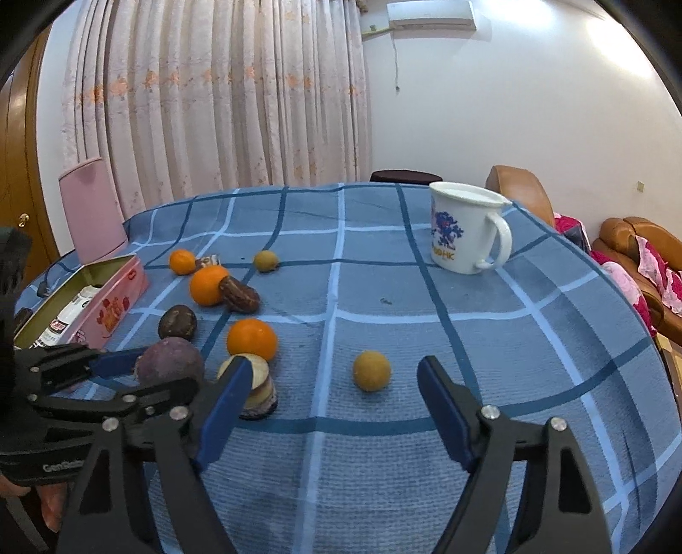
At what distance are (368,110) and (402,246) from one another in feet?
8.054

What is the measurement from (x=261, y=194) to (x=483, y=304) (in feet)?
1.363

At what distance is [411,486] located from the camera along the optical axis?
105 mm

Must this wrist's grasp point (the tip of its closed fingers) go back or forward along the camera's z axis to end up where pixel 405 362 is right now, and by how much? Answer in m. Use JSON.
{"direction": "forward", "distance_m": 0.052}

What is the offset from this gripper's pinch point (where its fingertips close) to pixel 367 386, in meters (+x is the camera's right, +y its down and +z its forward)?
(0.021, 0.023, 0.028)

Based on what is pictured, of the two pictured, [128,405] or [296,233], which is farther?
[296,233]

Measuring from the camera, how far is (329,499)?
0.102m

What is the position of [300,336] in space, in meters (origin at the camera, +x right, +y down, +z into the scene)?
(-0.027, 0.037, 0.213)

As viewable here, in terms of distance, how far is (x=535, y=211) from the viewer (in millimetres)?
895

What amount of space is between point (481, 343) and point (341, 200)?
1.089ft

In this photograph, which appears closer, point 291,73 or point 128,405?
point 128,405

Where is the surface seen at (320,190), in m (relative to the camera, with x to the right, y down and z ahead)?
(-0.022, -0.184, 0.449)

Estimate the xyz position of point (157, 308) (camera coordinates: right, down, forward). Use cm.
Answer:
(-20.1, 1.9, 25.0)

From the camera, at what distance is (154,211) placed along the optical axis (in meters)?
0.473

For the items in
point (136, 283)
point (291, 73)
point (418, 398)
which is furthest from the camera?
point (291, 73)

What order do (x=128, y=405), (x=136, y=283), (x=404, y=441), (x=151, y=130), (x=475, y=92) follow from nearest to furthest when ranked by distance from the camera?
(x=128, y=405) < (x=404, y=441) < (x=136, y=283) < (x=151, y=130) < (x=475, y=92)

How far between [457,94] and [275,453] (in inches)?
104.59

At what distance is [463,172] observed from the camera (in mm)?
2030

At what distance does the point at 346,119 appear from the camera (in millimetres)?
1932

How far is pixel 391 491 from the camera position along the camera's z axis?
104mm

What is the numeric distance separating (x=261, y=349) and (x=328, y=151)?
215.1cm

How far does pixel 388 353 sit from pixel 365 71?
2723 mm

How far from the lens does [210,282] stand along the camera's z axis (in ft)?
0.784

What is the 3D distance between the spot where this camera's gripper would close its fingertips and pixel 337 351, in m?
0.063

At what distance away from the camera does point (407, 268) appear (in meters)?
0.300

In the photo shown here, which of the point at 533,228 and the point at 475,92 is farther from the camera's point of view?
the point at 475,92

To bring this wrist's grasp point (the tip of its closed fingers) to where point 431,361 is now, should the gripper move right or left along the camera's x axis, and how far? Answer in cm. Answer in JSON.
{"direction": "right", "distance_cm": 4.0}
